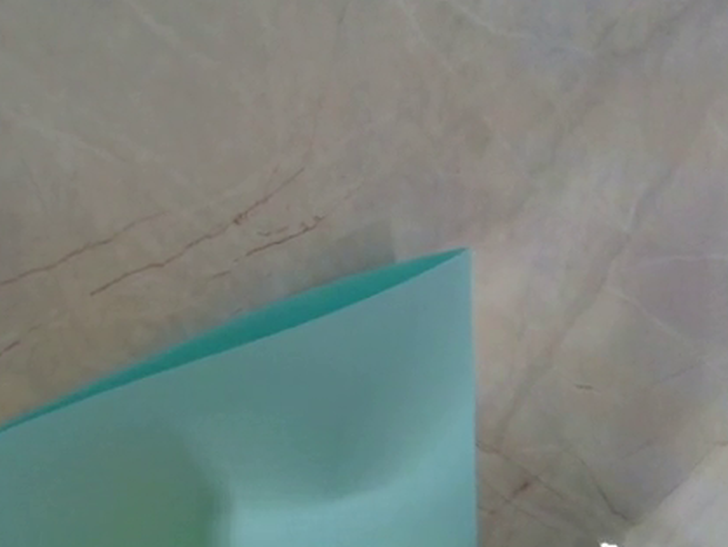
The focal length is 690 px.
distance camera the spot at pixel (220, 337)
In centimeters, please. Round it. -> 8 centimeters
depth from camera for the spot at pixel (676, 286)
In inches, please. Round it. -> 6 inches
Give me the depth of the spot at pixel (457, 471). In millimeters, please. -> 123 millimeters
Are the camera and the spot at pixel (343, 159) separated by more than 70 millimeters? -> yes
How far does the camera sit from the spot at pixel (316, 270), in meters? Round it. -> 0.09 meters
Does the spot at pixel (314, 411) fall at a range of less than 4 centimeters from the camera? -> no
